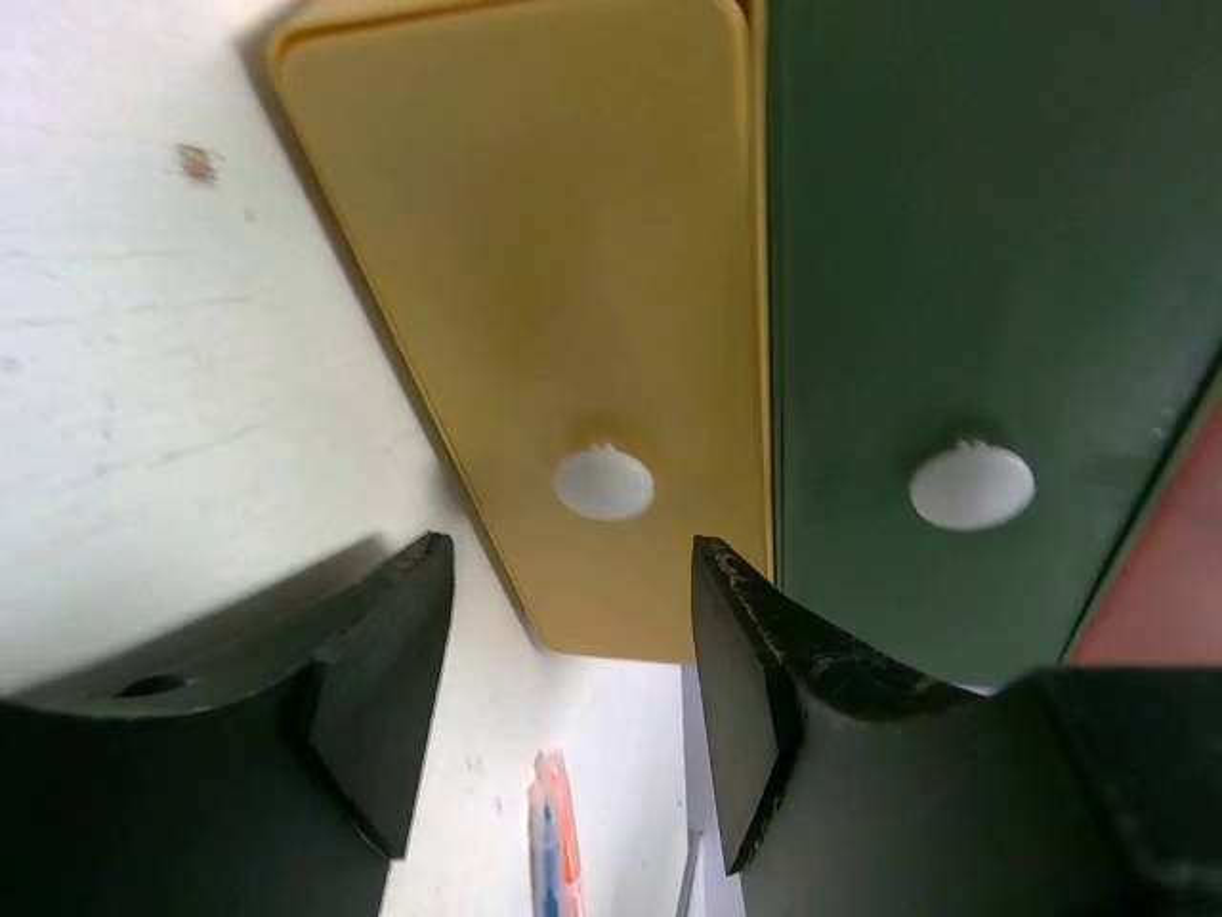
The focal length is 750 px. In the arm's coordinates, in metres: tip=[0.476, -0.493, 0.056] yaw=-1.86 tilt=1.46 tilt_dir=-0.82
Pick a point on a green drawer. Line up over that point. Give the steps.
Green drawer: at (995, 180)
Going straight down, the gripper lands at: (406, 550)
Error right in the image ~ -0.031 m, after correcting for the viewing angle (in raw pixels, the point is right of the landing spot)
Error up in the image ~ 0.054 m
Image right, in the arm's axes = (cos(yaw), sin(yaw)) = (cos(-1.86), sin(-1.86)) = (-0.285, -0.958)
Image up, in the arm's axes = (-sin(yaw), cos(yaw)) = (0.958, -0.285)
Move = error right * image right + error up * image up = -0.031 * (-0.285, -0.958) + 0.054 * (0.958, -0.285) = (0.061, 0.014) m
Target = tip + move = (0.476, -0.493) + (0.061, 0.014) = (0.537, -0.479) m
Distance to move = sqrt(0.061**2 + 0.014**2) = 0.063 m
Lined up before moving (within 0.02 m)? 0.063 >= 0.02, so no
